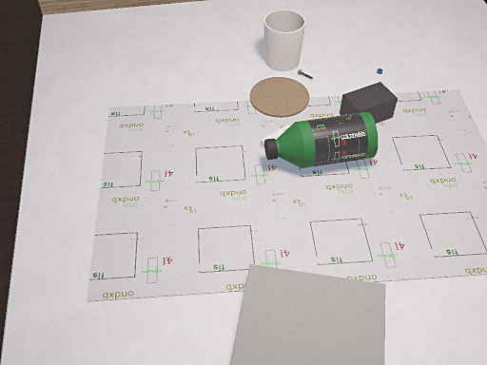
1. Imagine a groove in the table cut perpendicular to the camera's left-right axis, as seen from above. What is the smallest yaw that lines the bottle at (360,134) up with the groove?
79 deg
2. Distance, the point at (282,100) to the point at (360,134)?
7 inches
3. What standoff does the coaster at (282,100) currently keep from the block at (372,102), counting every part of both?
2 inches
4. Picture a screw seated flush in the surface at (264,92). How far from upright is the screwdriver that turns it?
0 deg
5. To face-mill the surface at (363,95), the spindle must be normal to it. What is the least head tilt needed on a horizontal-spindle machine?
90 deg
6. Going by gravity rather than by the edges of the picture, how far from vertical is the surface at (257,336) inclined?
90 deg
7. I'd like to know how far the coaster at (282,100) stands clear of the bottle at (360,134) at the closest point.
3 inches
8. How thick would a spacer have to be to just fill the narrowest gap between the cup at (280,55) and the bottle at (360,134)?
7 inches
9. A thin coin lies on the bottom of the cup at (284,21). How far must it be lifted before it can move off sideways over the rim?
3 inches
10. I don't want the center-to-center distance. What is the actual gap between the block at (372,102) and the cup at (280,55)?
5 inches
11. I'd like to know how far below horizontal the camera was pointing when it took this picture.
49 deg
